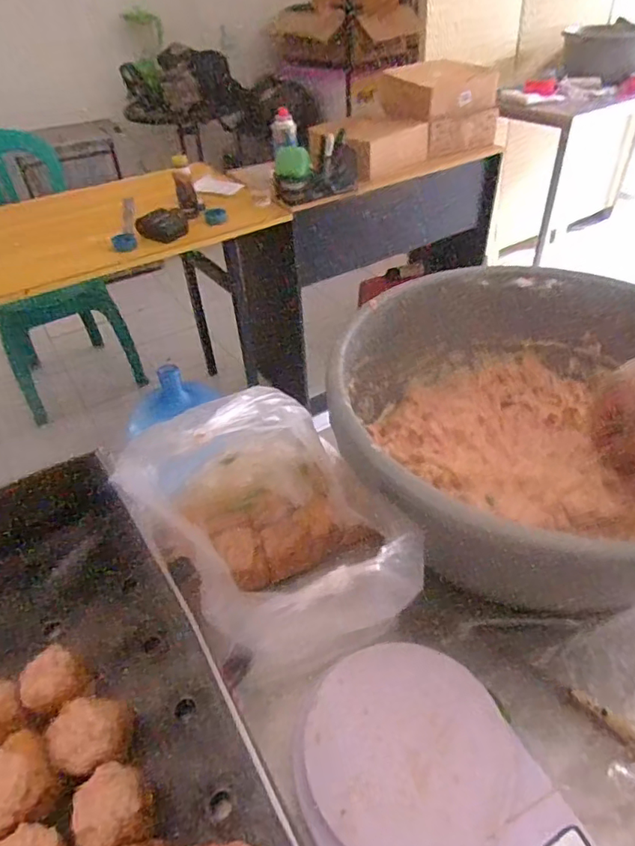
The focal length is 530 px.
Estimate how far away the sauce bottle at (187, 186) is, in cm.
134.8
